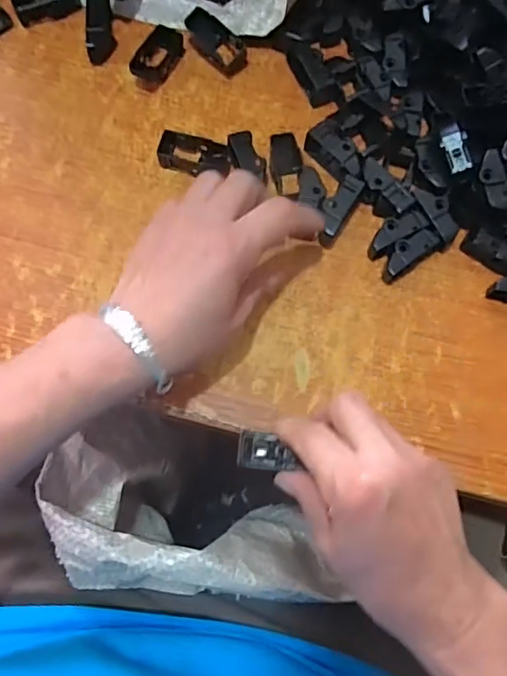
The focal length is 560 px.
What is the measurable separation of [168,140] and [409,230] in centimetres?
18.5

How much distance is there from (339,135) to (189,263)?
0.18 meters

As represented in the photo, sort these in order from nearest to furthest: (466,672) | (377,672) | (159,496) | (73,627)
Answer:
(466,672)
(73,627)
(377,672)
(159,496)

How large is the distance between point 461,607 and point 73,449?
0.28 meters

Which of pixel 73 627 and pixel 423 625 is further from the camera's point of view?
pixel 73 627

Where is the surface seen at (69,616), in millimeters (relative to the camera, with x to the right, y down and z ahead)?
(-126, 190, 380)

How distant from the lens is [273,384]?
0.37 m

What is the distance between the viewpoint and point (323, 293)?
393mm

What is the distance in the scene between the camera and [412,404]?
1.226 ft

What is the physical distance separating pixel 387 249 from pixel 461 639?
0.24 metres

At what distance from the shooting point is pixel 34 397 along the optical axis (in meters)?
0.27

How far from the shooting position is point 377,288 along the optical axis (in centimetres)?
39.7

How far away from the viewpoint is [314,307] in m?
0.39

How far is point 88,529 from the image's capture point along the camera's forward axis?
0.38 metres

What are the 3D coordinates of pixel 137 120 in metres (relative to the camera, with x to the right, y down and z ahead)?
(-0.088, -0.165, 0.424)

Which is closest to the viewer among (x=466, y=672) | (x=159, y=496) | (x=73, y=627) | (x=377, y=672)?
(x=466, y=672)

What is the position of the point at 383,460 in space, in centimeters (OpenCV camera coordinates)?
(6.6, 6.3, 28.6)

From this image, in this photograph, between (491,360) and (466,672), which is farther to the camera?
(491,360)

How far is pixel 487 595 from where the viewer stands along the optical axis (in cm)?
27.3

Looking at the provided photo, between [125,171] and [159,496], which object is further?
[159,496]

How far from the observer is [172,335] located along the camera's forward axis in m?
0.30

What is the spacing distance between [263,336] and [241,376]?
0.03m

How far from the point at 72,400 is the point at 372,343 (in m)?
0.20
